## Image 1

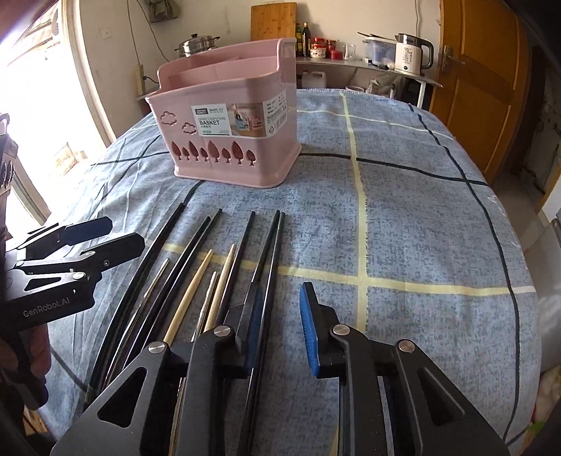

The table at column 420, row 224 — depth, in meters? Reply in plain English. Somewhere near 0.160m.
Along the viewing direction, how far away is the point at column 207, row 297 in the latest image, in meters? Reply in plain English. That's 0.139m.
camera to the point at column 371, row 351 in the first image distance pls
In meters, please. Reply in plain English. 0.063m from the camera.
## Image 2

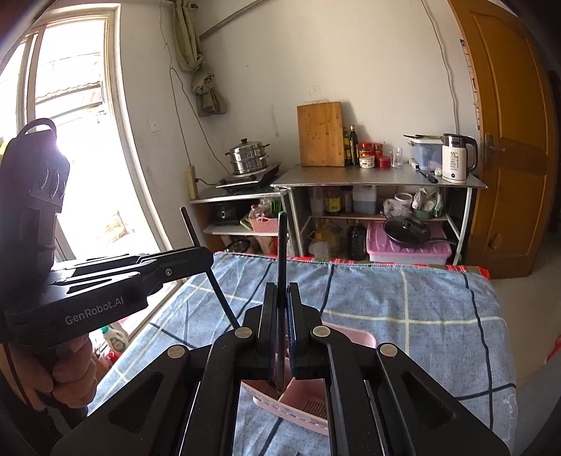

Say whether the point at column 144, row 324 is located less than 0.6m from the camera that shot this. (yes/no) no
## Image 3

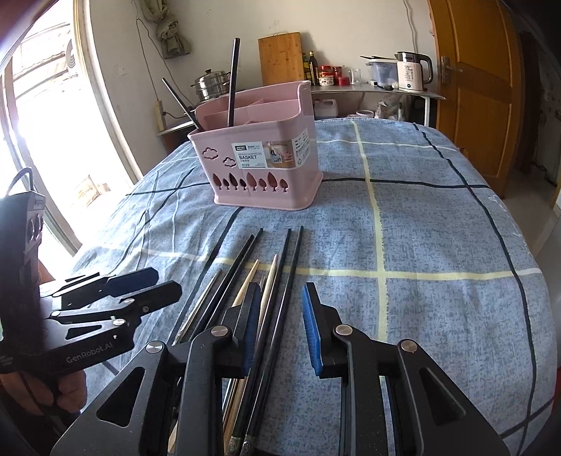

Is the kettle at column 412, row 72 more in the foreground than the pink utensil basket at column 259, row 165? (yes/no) no
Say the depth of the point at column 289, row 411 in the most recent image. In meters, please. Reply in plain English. I'd estimate 0.106m.
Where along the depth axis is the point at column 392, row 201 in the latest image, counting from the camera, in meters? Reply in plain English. It's about 0.230m away.
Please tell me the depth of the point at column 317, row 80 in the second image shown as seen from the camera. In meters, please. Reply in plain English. I'd say 1.150m.
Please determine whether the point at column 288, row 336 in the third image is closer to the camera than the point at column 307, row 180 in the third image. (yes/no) yes
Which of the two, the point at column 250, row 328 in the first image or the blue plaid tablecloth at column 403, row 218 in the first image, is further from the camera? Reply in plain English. The blue plaid tablecloth at column 403, row 218 in the first image is the more distant one.
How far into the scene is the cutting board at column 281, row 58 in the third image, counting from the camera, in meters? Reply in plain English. The depth is 1.117m.
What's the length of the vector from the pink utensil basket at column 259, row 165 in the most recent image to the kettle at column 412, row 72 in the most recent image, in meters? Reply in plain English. I get 1.131m.
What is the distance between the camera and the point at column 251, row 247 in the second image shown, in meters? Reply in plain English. I'd estimate 1.629m.
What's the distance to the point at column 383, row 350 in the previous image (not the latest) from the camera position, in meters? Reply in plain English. Around 0.063m.
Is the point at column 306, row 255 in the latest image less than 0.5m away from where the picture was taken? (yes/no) yes
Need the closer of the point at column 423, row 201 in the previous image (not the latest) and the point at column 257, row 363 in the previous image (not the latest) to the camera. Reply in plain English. Should be the point at column 257, row 363 in the previous image (not the latest).
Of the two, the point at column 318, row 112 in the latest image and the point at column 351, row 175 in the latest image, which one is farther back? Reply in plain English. Probably the point at column 318, row 112 in the latest image.
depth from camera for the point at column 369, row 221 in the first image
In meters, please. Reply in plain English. 0.167m.
